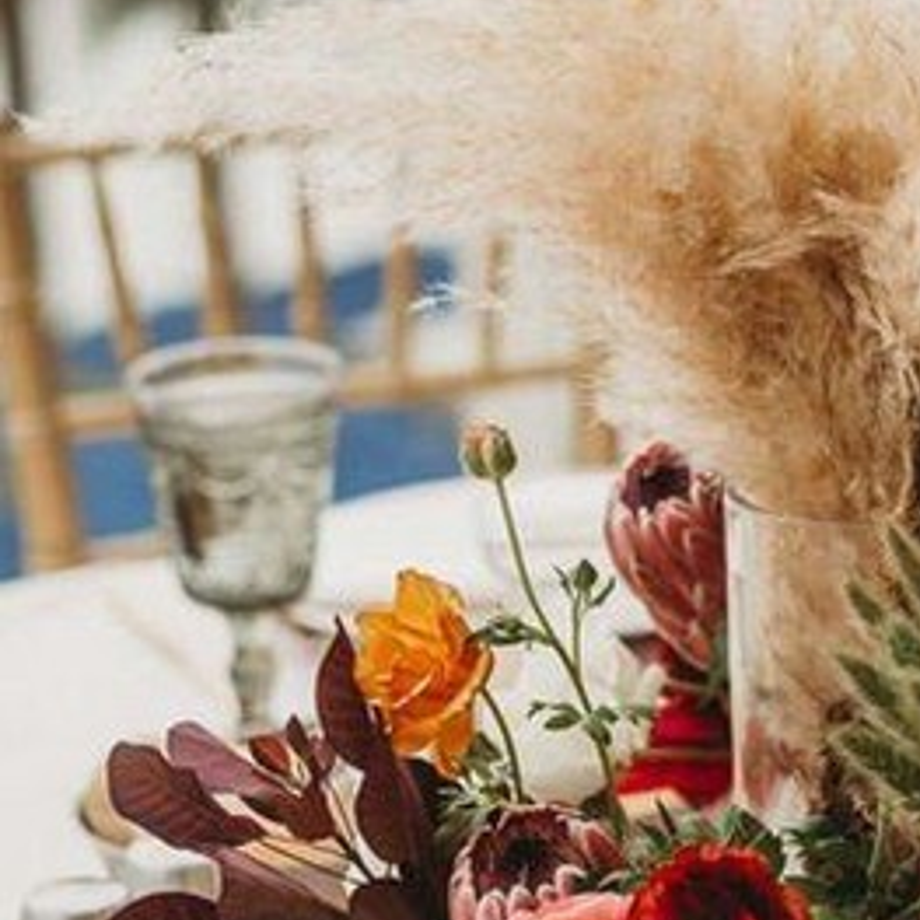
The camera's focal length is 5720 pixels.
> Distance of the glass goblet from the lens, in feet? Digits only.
6.5
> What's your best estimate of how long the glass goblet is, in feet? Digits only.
0.4
